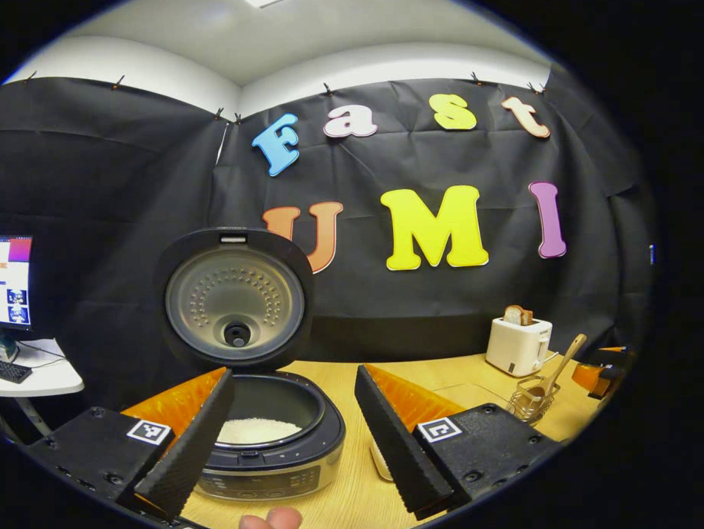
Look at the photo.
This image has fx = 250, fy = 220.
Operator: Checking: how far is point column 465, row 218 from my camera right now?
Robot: About 68.9 cm
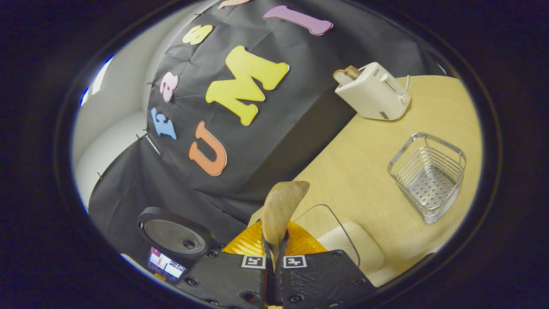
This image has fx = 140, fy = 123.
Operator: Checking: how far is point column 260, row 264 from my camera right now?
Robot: About 6.3 cm
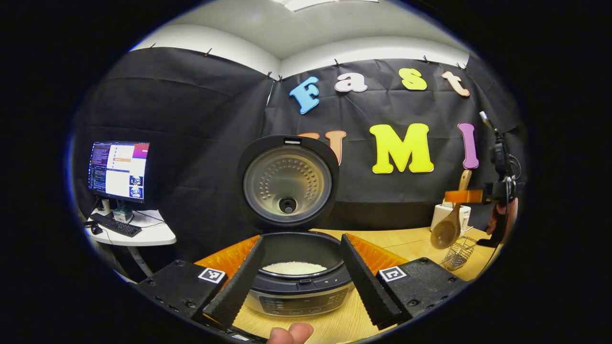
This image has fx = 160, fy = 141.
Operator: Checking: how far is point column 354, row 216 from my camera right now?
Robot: About 72.6 cm
